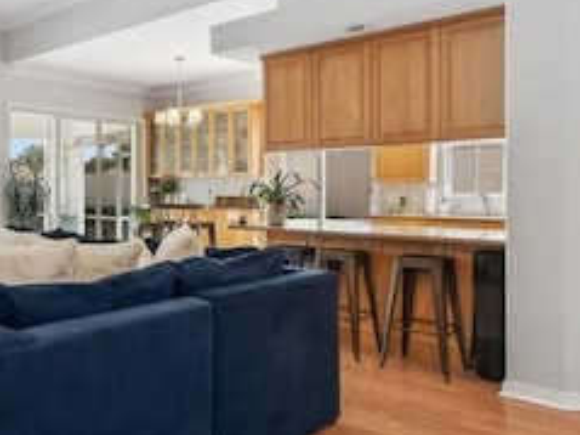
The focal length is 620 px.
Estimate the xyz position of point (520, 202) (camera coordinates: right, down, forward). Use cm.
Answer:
(115, -8, 382)

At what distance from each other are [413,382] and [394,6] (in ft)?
7.72

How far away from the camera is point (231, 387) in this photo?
2.40m

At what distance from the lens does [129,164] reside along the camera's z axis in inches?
361

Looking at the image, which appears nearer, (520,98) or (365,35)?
(520,98)

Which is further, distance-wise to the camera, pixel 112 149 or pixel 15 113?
pixel 112 149

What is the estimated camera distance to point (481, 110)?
14.6ft

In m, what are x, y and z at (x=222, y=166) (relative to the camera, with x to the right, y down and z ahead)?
(-1.06, -0.74, 9.08)

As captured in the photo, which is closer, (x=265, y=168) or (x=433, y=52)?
(x=433, y=52)

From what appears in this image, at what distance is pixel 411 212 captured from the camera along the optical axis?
278 inches

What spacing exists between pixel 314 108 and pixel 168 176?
472 cm

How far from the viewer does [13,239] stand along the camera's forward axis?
12.8 ft

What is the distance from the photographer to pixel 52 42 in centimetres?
620

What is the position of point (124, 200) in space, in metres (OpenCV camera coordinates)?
(-2.54, -0.26, 9.11)

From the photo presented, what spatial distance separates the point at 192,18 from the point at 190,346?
4.20m

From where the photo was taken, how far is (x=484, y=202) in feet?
21.9

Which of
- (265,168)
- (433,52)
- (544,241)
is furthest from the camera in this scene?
(265,168)

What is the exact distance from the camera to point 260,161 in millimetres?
8799

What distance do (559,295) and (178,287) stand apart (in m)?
2.26

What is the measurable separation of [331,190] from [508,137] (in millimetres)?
3440

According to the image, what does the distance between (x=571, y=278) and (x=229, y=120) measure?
5948mm

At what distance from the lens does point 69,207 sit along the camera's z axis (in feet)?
26.8

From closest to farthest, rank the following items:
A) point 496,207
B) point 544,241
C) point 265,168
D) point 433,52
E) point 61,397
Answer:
point 61,397 → point 544,241 → point 433,52 → point 496,207 → point 265,168
